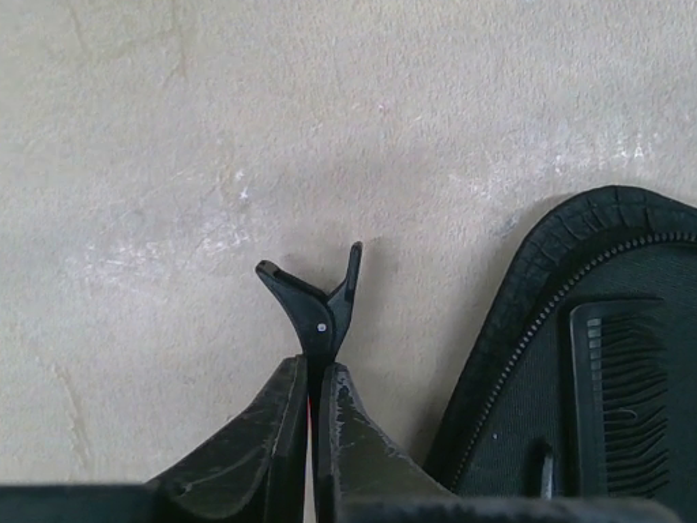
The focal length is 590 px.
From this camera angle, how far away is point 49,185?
0.16 meters

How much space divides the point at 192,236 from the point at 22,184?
0.164 ft

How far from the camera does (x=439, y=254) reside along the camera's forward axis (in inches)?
6.13

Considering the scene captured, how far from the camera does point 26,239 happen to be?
16.3 cm

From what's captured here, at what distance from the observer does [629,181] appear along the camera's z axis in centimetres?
15.1

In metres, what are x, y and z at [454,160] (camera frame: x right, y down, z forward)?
(0.028, -0.026, 0.154)

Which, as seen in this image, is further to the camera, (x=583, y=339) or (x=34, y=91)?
(x=34, y=91)

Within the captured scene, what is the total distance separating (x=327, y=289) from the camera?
0.16 m

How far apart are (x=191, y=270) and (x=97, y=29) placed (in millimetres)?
69

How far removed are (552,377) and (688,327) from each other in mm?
36

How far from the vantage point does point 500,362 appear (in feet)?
0.46

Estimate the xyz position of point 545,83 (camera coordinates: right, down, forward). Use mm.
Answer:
(50, -45, 151)

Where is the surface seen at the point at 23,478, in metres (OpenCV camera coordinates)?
(-0.096, 0.064, 0.169)

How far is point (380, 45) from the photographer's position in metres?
0.15

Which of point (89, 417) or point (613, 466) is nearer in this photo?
point (613, 466)

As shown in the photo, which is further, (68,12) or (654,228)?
(68,12)

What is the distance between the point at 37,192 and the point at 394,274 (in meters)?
0.10

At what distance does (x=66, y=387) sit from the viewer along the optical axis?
0.17 m

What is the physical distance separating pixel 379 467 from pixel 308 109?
10.2 cm

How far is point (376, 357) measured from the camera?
15.9cm
